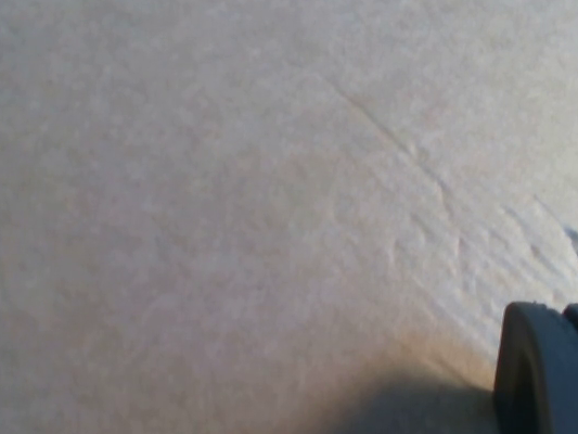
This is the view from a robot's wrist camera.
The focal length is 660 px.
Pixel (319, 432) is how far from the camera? Pixel (319, 432) lies at roughly 111 millimetres from the camera.
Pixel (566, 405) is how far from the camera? Pixel (566, 405) lies at roughly 82 millimetres from the camera.
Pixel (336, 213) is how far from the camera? Pixel (336, 213) lies at roughly 132 millimetres from the camera.
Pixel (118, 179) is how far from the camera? Pixel (118, 179) lies at roughly 126 millimetres from the camera.
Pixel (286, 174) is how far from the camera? Pixel (286, 174) lies at roughly 134 millimetres from the camera.
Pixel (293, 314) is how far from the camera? Pixel (293, 314) lies at roughly 120 millimetres from the camera.
